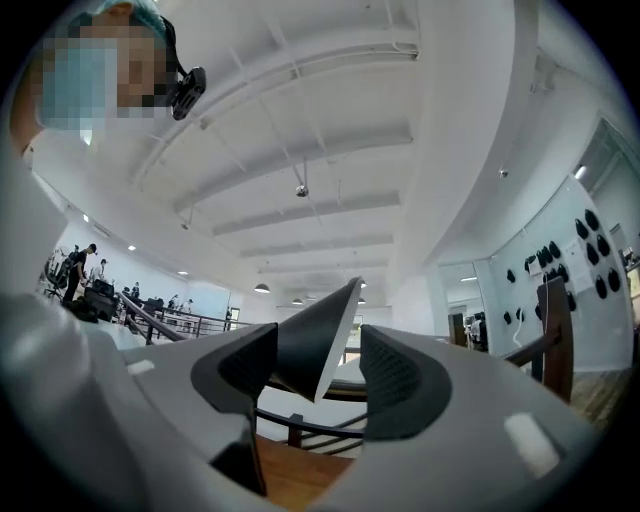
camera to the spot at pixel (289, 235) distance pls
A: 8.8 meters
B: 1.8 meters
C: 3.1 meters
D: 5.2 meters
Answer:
D
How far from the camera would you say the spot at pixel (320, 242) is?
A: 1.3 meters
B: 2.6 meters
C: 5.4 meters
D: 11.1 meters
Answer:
C
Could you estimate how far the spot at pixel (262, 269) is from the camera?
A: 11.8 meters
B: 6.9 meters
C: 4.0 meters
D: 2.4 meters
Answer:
B
